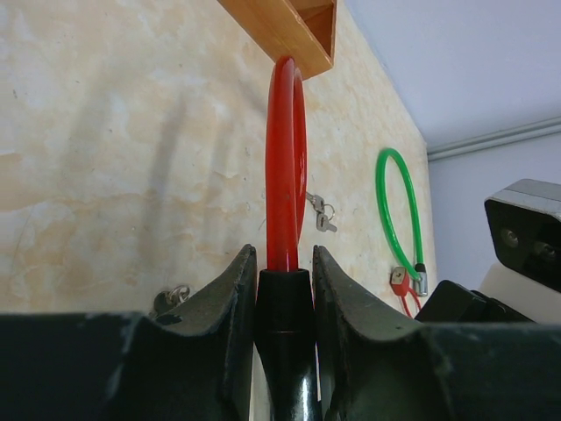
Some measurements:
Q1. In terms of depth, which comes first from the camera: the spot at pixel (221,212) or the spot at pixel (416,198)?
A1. It looks like the spot at pixel (221,212) is nearer.

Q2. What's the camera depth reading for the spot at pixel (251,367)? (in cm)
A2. Close to 10.8 cm.

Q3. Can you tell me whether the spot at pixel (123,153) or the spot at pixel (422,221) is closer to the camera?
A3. The spot at pixel (123,153), it seems.

